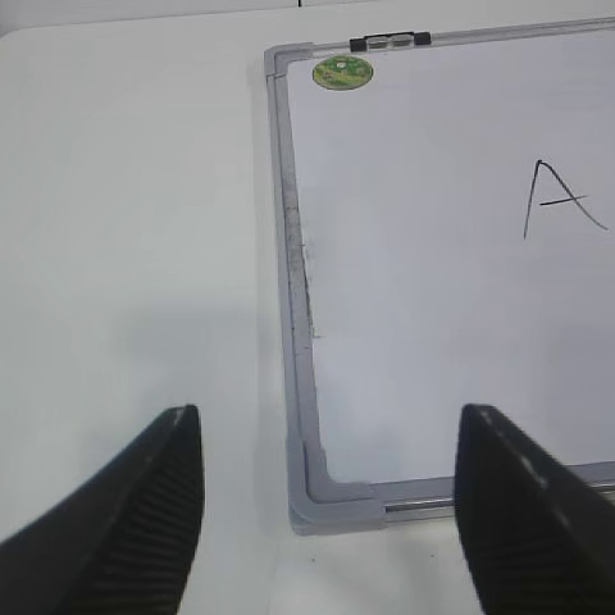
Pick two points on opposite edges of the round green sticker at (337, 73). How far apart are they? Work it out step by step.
Physical size ≈ 5.4 cm
Opposite edges: (313, 73), (373, 73)
Size in the image = 373 − 313 = 60 px
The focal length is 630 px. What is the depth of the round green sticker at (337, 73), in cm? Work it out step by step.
Depth = focal length × physical size / size in the image = 630 × 5.4 / 60 = 56.7 cm
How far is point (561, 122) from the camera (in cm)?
50.3
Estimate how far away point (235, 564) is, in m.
0.305
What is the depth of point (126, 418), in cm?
35.9
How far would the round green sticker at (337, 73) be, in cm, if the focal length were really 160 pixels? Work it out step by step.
Depth = focal length × physical size / size in the image = 160 × 5.4 / 60 = 14.4 cm
